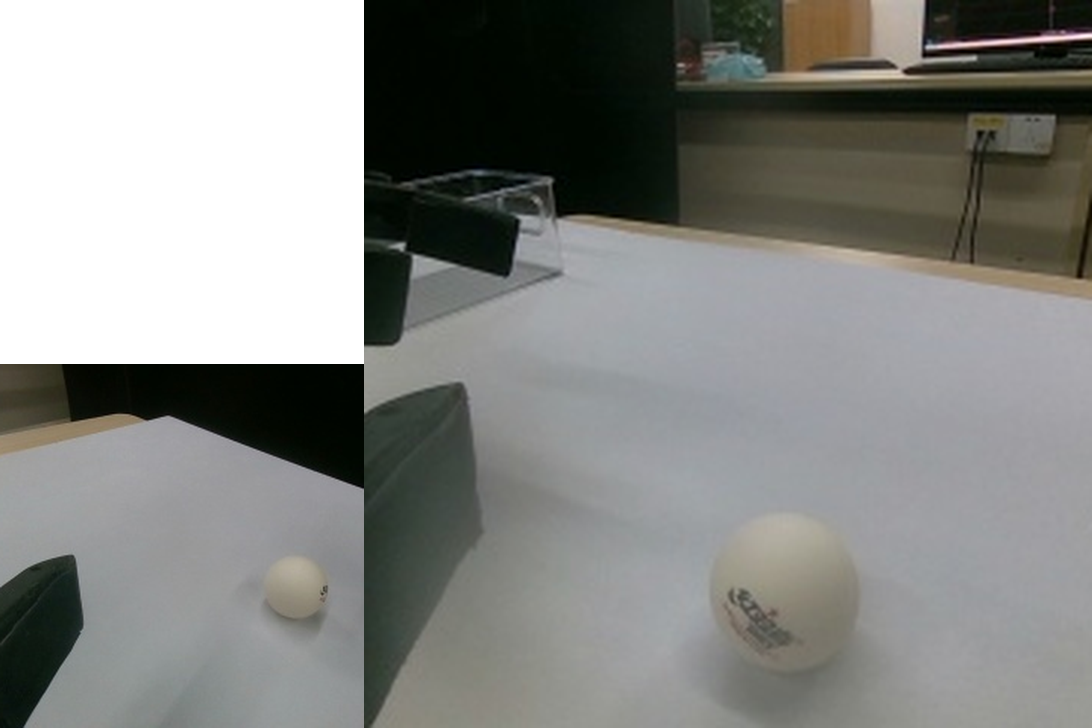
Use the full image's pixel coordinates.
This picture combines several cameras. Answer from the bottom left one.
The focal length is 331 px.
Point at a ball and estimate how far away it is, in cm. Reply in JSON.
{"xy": [294, 587], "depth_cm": 19.8}
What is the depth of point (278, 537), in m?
0.297
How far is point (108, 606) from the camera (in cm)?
20.9
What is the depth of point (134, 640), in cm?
19.2
